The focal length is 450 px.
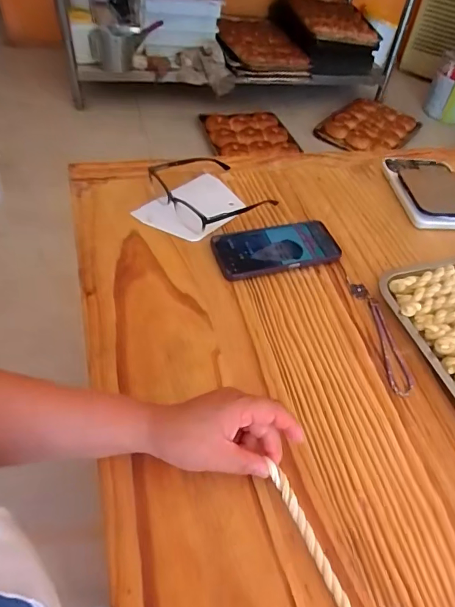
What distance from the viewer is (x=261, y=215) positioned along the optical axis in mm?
638

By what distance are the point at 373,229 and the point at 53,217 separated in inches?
44.89

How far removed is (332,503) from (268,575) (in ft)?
0.26

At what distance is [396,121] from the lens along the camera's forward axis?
2.16 m

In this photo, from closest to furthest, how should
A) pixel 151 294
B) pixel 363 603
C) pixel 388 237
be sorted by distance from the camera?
pixel 363 603 → pixel 151 294 → pixel 388 237

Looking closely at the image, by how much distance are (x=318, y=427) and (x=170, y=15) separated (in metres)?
2.29

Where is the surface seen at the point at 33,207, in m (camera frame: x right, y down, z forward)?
(-0.603, -0.308, 1.489)

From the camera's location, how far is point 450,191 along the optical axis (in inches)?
28.11

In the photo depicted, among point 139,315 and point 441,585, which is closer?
point 441,585

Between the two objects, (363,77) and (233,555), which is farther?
(363,77)

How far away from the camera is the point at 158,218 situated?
0.61 m

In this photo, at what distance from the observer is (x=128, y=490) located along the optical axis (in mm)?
387

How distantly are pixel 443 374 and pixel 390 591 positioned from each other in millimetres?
219

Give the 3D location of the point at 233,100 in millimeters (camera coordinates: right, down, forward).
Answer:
(44, -1025, 2236)

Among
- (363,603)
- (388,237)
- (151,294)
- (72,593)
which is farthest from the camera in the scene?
(388,237)

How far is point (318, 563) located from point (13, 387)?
27.6cm

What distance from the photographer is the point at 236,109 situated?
223.7cm

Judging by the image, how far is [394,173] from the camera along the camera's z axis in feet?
2.31

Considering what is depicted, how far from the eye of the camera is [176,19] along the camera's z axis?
211.5cm

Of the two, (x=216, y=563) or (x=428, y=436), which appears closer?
(x=216, y=563)

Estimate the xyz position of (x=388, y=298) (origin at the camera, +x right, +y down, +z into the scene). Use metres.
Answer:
(0.198, -0.007, 0.527)

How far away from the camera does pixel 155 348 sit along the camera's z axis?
480 mm

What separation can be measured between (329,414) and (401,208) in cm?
37.1
